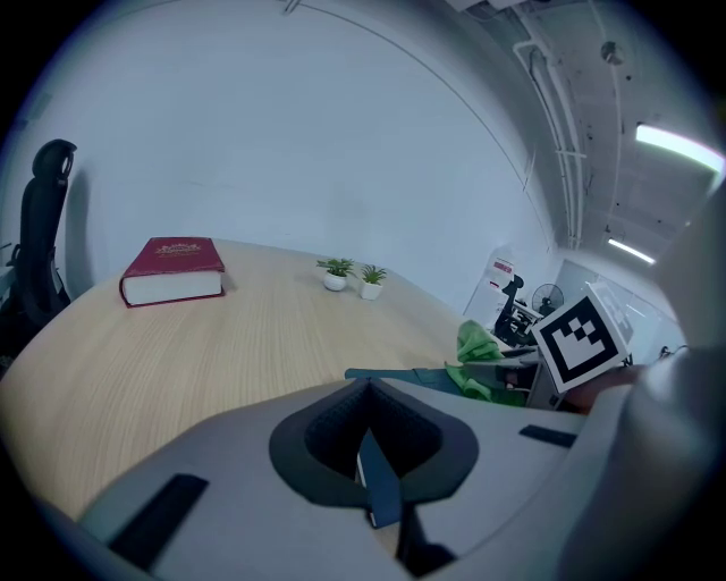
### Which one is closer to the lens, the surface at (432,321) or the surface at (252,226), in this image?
surface at (432,321)

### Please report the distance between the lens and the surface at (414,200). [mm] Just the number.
949

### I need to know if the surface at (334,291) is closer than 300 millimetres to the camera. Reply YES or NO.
NO

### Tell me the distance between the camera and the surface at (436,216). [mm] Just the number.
1063

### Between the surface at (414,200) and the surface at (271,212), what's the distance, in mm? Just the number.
798

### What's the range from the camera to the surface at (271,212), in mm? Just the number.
673

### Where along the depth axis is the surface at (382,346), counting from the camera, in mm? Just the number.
282

